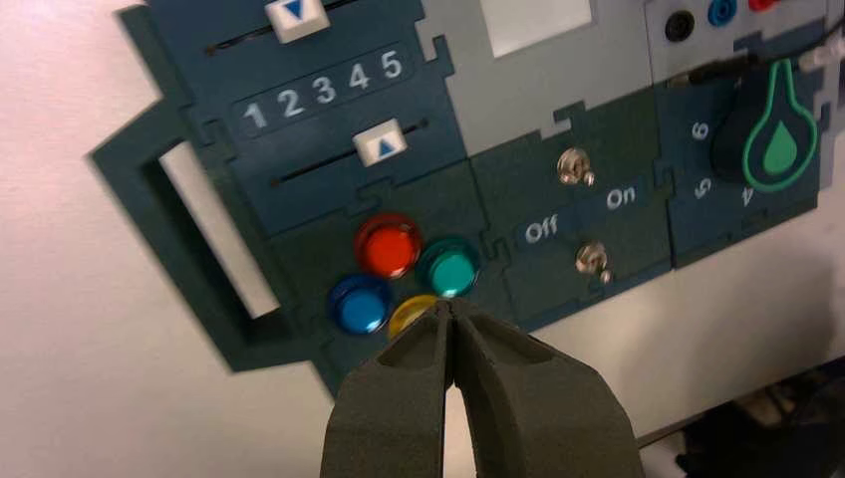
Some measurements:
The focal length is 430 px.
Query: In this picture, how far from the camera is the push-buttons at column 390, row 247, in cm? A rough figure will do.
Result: About 20 centimeters.
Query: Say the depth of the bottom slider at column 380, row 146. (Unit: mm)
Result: Its depth is about 175 millimeters.
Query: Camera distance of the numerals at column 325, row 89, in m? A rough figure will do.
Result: The camera is 0.18 meters from the numerals at column 325, row 89.
